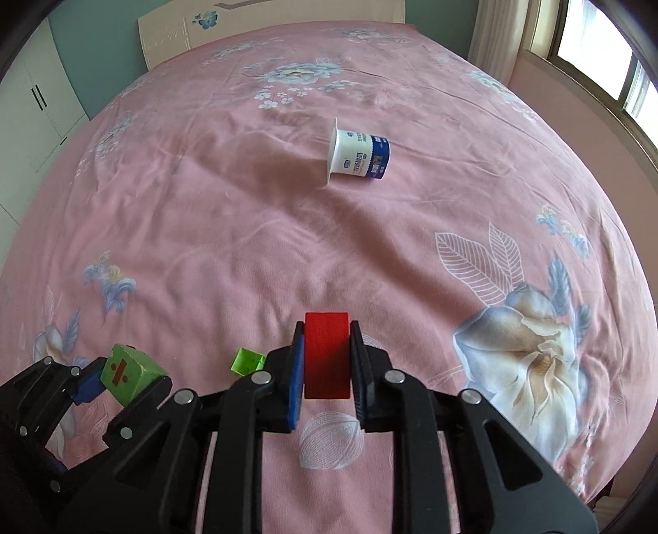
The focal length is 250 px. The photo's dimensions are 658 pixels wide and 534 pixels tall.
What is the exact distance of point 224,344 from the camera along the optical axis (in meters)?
0.202

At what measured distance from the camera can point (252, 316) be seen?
0.698 feet

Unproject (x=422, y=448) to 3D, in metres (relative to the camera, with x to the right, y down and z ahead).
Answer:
(0.024, 0.045, 0.048)

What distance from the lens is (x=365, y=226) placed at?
24.4 centimetres

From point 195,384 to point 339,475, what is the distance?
0.467 feet

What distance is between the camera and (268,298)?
221 mm

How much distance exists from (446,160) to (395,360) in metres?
0.270

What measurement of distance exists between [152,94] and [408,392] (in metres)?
1.134

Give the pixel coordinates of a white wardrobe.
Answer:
[29,119]

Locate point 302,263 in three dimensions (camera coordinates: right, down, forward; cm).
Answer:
(-2.2, -0.6, 23.6)

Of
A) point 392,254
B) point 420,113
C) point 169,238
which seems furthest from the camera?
point 420,113

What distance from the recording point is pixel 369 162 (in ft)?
0.804

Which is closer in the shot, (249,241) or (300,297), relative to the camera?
(300,297)

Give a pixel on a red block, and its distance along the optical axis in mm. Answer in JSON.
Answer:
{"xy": [327, 353], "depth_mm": 107}

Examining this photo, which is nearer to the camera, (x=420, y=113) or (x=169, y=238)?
(x=169, y=238)

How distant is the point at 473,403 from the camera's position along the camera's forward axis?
6.3 centimetres

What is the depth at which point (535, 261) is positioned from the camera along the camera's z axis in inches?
8.33

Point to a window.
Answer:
[609, 62]

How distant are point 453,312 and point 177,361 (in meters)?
0.253

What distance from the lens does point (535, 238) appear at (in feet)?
0.741
